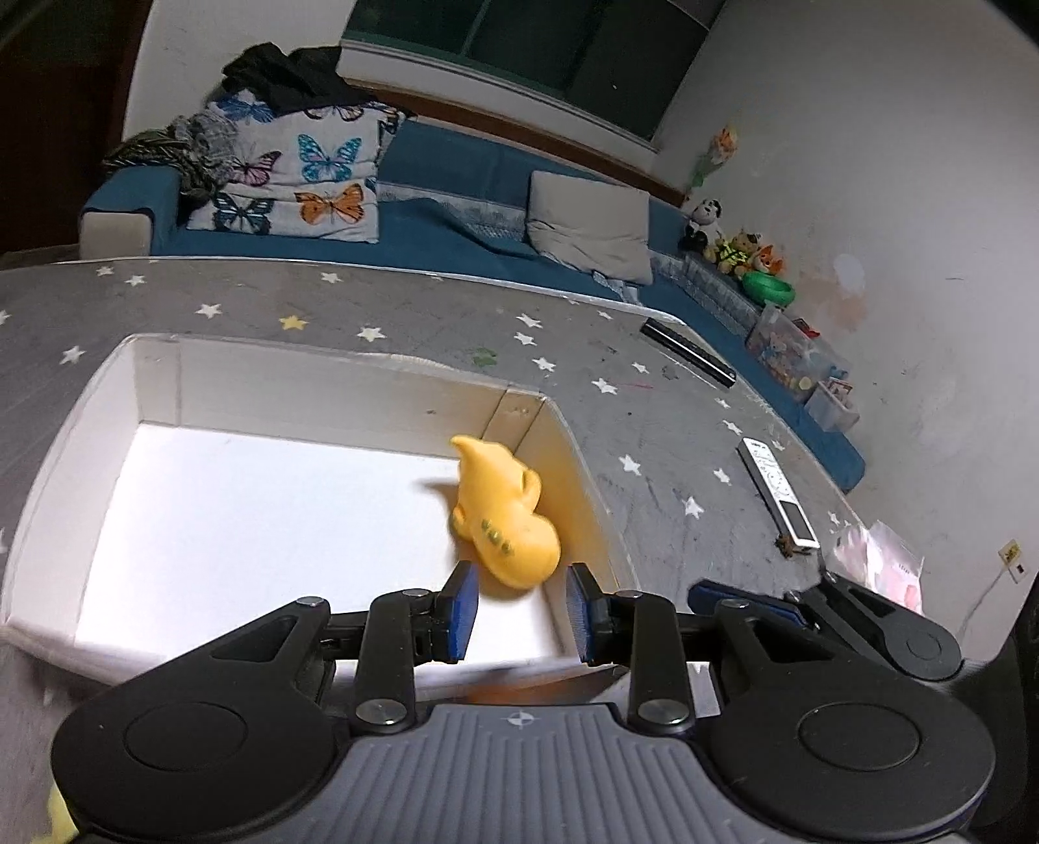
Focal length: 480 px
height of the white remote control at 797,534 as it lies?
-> 0.7 inches
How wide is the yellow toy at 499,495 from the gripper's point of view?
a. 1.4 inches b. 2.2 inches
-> b. 2.2 inches
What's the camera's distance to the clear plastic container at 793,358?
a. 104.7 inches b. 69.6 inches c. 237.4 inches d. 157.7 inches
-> b. 69.6 inches
